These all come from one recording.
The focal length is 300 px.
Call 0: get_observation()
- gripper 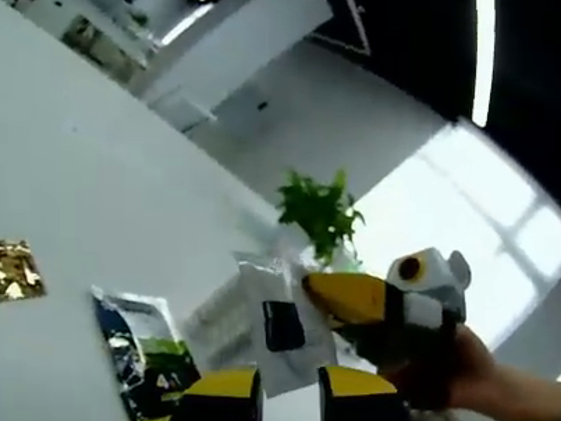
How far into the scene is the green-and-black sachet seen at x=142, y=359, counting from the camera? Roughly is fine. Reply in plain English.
Around 250 millimetres.
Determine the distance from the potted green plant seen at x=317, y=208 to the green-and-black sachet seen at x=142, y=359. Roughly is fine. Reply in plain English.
Around 893 millimetres, point to point.
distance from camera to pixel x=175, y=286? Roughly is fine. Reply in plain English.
Roughly 410 millimetres.
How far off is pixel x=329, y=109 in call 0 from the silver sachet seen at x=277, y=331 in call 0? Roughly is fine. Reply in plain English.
They're about 3090 millimetres apart.
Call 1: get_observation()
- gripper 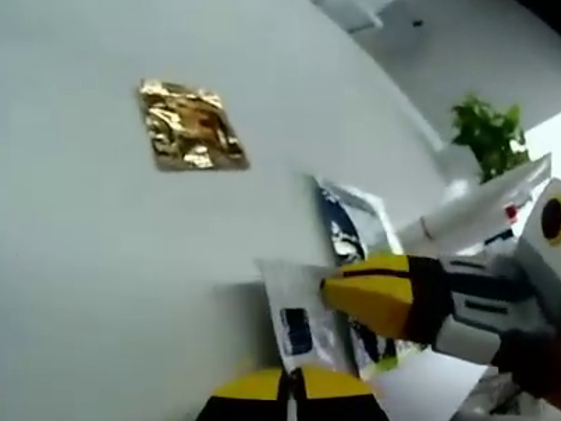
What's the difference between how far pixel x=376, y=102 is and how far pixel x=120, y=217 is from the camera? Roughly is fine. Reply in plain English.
Just about 476 millimetres.
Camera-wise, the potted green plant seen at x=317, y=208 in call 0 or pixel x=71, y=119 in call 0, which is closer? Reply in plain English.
Pixel x=71, y=119 in call 0, I think.
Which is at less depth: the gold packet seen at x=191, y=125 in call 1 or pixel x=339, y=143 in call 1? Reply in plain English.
It's the gold packet seen at x=191, y=125 in call 1.
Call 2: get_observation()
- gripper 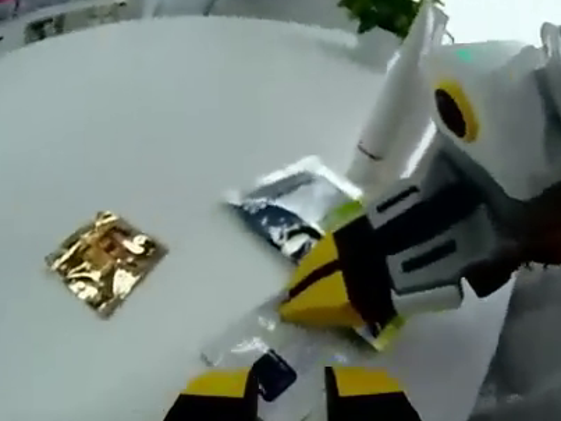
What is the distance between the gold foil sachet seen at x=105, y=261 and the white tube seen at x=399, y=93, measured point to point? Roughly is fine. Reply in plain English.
About 258 millimetres, straight-line.
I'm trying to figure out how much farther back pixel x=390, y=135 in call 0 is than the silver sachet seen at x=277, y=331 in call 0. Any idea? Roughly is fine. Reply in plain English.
2518 millimetres farther.
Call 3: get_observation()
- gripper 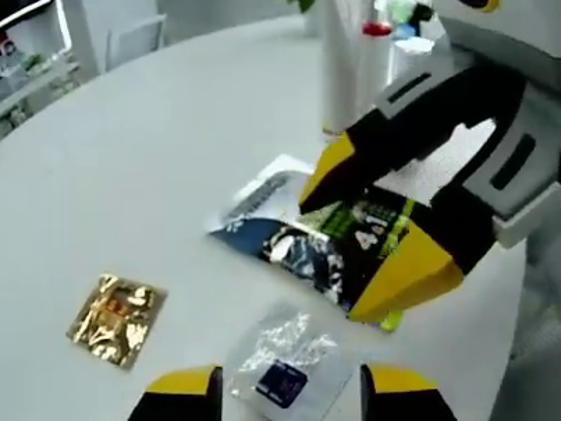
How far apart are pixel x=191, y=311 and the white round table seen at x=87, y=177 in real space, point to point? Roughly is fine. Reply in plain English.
My estimate is 258 millimetres.
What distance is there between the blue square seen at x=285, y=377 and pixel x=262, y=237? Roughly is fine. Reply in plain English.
Roughly 103 millimetres in a straight line.
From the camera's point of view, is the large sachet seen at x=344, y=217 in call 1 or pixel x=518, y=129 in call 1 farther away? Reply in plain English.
Pixel x=518, y=129 in call 1 is the farther one.
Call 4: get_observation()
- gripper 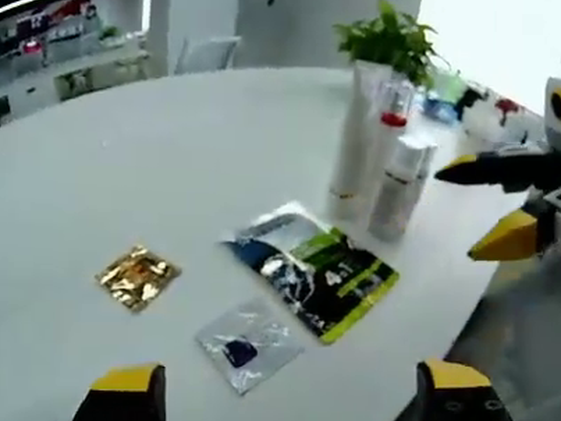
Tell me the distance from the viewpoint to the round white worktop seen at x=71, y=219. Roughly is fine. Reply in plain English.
Close to 309 millimetres.
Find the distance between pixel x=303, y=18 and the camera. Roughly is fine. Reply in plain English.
Roughly 2471 millimetres.
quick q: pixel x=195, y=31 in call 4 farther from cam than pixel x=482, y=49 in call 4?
Yes
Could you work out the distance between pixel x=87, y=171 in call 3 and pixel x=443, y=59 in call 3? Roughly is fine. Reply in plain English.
Around 395 millimetres, point to point.
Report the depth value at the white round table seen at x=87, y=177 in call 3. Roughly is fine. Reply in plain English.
316 millimetres, roughly.
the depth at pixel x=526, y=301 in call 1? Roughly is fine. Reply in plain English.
Close to 115 millimetres.
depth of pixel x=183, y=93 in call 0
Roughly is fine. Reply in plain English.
Approximately 1121 millimetres.
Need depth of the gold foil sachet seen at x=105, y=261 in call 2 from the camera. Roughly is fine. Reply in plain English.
I'd estimate 164 millimetres.
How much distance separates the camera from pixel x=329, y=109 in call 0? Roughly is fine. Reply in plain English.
It's roughly 2955 millimetres from the lens.
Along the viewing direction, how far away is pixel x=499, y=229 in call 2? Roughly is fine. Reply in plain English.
101 millimetres or so.
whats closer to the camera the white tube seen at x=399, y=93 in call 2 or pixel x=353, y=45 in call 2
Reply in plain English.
The closer one is the white tube seen at x=399, y=93 in call 2.
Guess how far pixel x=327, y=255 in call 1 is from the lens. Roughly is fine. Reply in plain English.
The camera is 194 millimetres from pixel x=327, y=255 in call 1.
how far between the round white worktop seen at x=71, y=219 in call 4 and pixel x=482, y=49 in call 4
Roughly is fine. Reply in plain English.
Straight line: 2459 millimetres.
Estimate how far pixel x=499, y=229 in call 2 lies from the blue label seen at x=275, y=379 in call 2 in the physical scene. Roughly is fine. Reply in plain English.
About 133 millimetres apart.
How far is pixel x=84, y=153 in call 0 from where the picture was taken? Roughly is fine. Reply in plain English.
It's roughly 433 millimetres from the lens.
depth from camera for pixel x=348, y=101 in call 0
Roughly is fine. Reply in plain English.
Pixel x=348, y=101 in call 0 sits about 2914 millimetres away.
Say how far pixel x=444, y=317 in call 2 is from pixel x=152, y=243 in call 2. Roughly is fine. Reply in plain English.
Around 221 millimetres.
